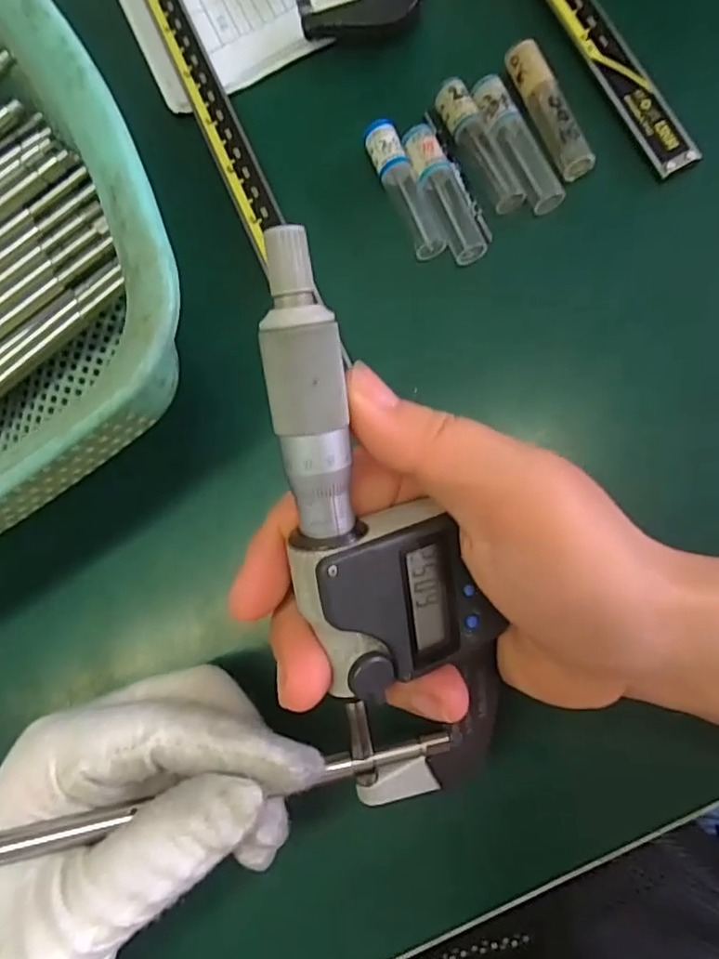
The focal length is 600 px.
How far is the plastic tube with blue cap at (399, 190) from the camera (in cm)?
24.3
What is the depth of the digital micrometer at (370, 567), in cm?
15.4
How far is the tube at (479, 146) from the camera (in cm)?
23.9
